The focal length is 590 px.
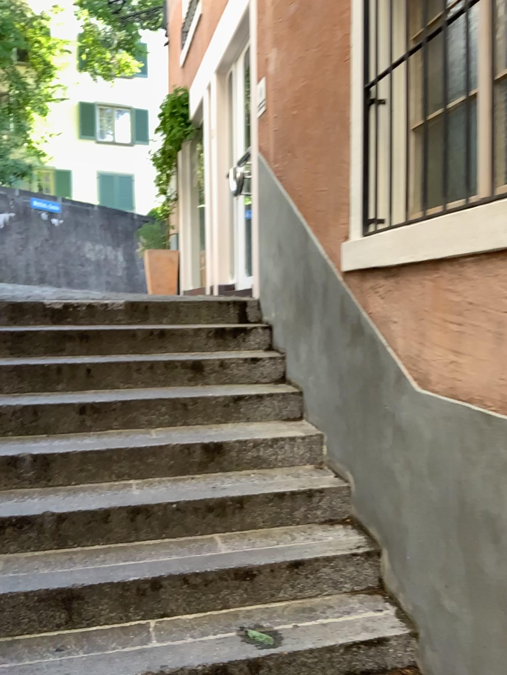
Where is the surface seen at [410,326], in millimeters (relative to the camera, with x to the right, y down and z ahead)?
(554, -39, 2088)

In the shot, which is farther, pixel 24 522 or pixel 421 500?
pixel 24 522

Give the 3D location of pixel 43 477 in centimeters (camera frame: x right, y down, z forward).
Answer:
(-90, 61, 256)

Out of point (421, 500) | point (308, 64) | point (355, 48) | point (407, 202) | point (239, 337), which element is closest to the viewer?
point (421, 500)

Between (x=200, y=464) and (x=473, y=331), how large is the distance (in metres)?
1.46

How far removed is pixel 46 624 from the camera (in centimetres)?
205

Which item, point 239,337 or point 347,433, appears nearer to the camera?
point 347,433

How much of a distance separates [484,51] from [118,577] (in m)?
2.13

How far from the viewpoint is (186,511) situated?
2514mm

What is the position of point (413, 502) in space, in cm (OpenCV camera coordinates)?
(56, 58, 208)

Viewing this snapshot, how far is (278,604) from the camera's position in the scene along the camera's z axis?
2.21 m

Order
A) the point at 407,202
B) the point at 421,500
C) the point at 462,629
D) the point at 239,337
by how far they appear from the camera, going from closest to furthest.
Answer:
the point at 462,629, the point at 421,500, the point at 407,202, the point at 239,337

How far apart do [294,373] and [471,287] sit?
168 centimetres

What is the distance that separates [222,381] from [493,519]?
1857 millimetres

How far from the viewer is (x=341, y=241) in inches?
102

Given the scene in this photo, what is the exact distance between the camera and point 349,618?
7.01 feet

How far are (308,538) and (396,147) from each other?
161 centimetres

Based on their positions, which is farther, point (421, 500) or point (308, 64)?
point (308, 64)

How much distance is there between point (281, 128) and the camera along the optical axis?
3520 mm

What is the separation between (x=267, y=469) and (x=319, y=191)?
4.48 feet

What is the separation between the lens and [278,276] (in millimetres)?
3641

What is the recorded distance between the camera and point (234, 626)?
2.08m

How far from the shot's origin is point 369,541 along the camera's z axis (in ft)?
7.87
